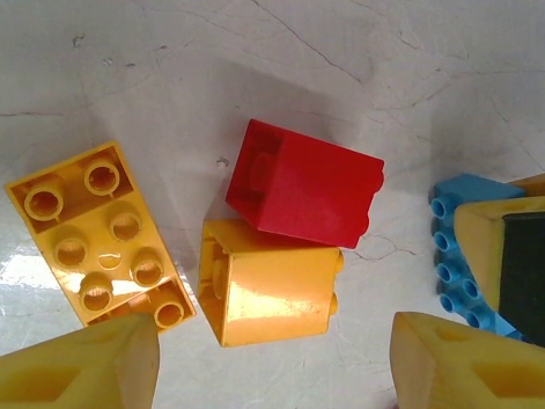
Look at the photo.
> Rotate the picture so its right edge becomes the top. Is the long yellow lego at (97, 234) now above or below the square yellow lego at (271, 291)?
below
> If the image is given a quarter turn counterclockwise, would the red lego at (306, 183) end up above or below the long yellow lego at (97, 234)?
above
